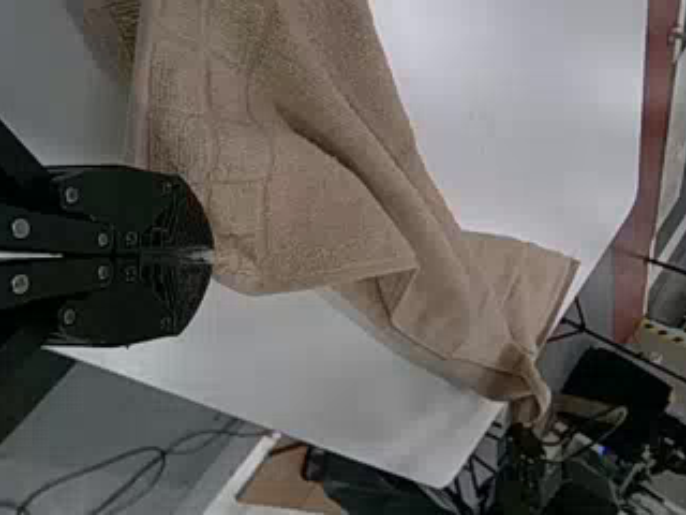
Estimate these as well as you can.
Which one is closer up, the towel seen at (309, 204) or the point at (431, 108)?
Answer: The towel seen at (309, 204).
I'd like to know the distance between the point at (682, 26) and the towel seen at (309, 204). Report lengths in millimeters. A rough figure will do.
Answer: 3755 mm.
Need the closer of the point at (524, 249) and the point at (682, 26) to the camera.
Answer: The point at (524, 249).
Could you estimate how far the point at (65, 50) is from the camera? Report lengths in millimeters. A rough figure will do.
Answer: 185 mm.
